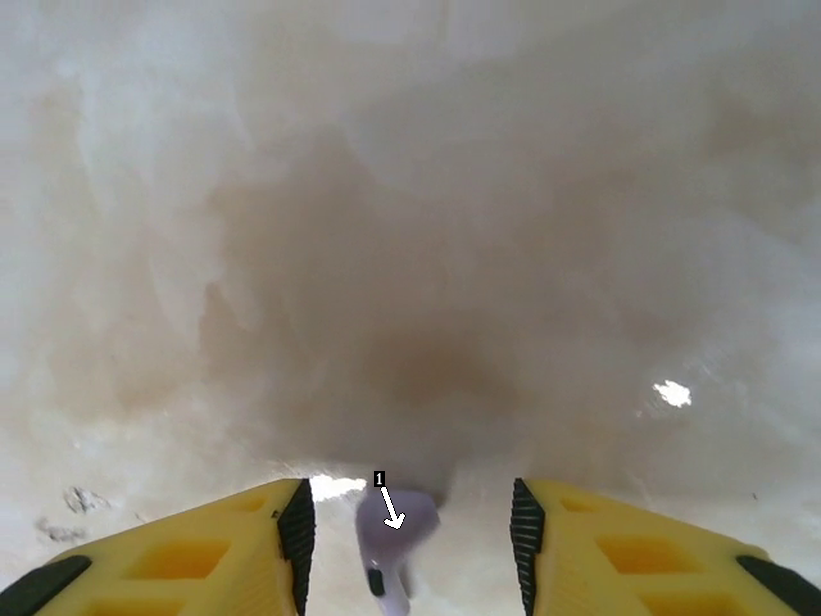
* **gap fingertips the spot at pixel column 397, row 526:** 1 cm
